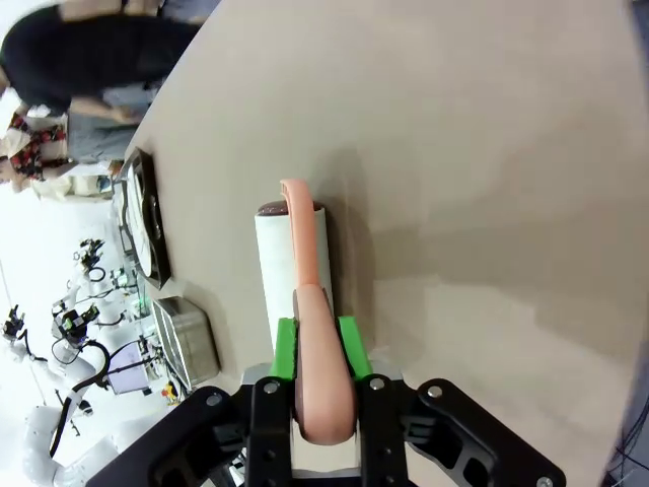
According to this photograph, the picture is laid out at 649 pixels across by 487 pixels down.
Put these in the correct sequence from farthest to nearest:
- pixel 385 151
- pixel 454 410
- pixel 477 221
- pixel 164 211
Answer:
pixel 164 211 → pixel 385 151 → pixel 477 221 → pixel 454 410

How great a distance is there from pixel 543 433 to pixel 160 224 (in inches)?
27.22

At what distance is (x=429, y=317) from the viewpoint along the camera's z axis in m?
0.192

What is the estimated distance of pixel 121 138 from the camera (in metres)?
1.909

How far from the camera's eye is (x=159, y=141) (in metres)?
0.580

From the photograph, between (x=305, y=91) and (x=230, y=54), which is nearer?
(x=305, y=91)

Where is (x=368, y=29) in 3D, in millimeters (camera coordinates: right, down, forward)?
(24, -123, 180)

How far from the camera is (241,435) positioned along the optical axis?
0.100 m

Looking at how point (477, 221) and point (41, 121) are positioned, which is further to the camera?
point (41, 121)

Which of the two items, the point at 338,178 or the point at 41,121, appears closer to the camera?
the point at 338,178

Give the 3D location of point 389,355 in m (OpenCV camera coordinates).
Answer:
(0.040, 0.067, 0.223)

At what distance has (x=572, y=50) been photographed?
102 millimetres

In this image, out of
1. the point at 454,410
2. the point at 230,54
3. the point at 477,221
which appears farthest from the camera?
the point at 230,54

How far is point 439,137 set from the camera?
0.538ft

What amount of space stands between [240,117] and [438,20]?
0.716 ft

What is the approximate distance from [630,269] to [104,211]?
201.00 inches

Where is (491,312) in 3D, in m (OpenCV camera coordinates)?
(0.078, 0.030, 0.161)

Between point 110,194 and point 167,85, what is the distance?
10.321ft

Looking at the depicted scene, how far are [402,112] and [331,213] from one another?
8.6 centimetres

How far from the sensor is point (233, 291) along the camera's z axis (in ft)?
1.363

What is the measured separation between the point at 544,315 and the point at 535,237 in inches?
1.35

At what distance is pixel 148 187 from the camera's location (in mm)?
646

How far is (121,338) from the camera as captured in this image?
5.911 ft
